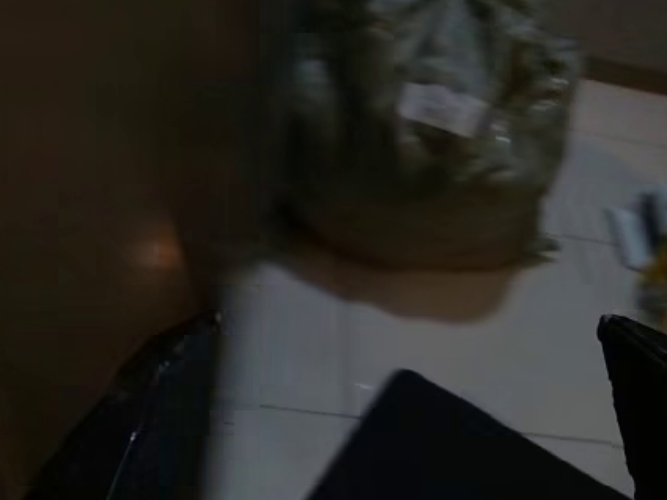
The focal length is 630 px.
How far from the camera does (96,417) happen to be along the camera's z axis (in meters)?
0.080

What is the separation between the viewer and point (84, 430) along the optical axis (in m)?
0.079

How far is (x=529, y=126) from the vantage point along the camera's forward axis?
3.356ft

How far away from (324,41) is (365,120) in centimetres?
14.8

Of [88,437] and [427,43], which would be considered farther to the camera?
[427,43]

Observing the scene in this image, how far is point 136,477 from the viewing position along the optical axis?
0.075m

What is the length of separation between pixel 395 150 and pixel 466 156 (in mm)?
113

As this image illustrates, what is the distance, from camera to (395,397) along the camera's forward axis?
3.175 feet

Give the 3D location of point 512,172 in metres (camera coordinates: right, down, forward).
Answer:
(0.292, -0.126, 1.011)

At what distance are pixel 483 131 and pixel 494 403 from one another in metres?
0.440

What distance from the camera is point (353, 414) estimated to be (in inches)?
36.81

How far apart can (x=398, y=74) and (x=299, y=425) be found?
553 mm

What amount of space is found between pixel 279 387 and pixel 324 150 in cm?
37.8

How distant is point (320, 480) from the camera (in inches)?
33.82

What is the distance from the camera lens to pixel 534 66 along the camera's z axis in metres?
1.021

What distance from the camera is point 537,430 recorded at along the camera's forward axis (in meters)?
0.982

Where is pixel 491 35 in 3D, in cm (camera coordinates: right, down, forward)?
(25.8, -34.9, 100.9)

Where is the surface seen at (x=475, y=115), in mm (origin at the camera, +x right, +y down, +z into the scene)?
(225, -211, 977)

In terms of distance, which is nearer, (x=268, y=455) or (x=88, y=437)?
(x=88, y=437)
